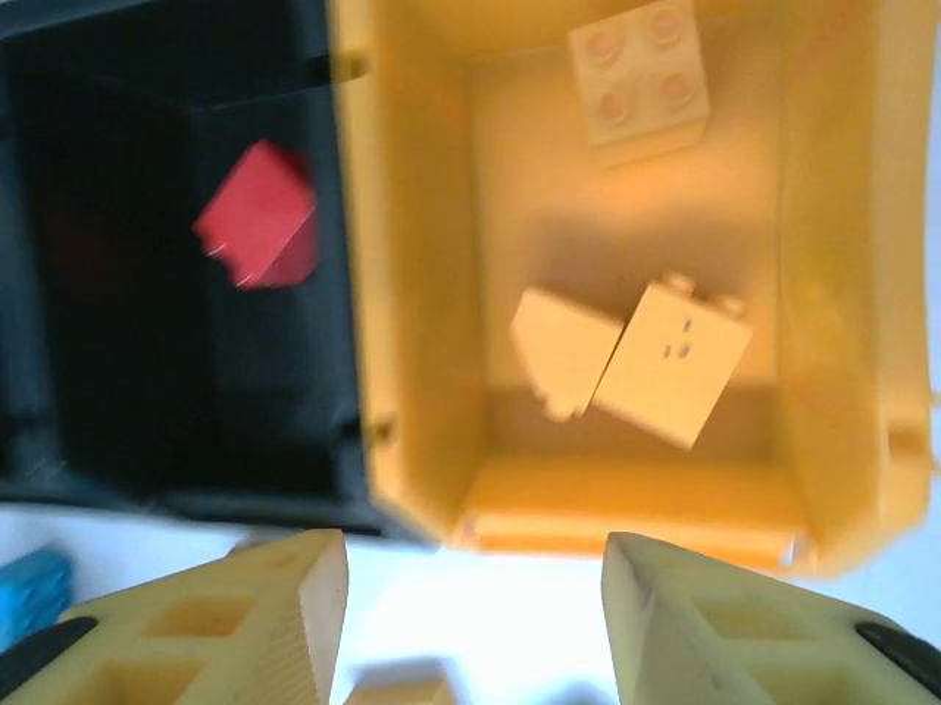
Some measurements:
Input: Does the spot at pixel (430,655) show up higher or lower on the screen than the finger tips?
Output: lower
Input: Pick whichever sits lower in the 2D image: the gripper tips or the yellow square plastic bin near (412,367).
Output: the gripper tips
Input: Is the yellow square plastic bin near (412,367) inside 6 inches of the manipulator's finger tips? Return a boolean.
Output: true
